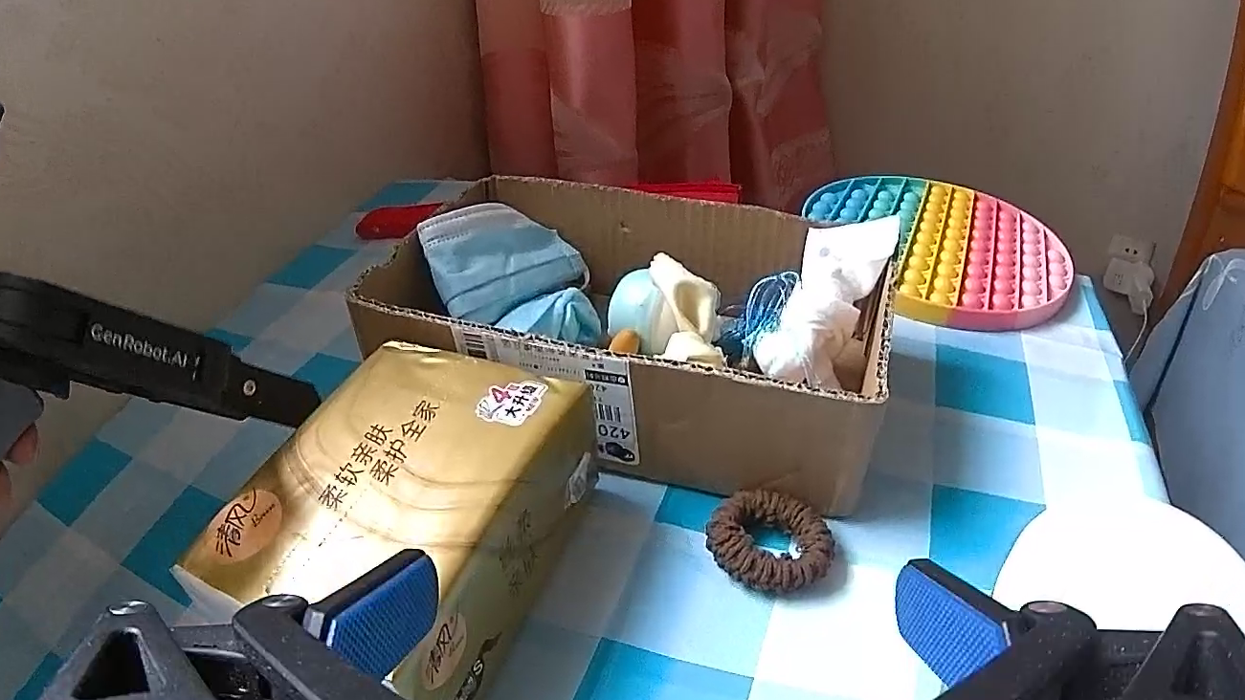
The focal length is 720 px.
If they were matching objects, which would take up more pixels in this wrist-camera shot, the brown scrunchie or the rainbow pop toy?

the brown scrunchie

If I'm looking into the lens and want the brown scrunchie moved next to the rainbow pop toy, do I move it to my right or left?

left

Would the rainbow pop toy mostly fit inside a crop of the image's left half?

no

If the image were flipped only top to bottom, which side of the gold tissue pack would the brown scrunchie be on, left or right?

right

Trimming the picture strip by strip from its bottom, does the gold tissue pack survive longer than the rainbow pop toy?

no

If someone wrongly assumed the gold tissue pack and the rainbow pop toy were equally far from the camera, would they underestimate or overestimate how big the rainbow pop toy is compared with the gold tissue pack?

underestimate

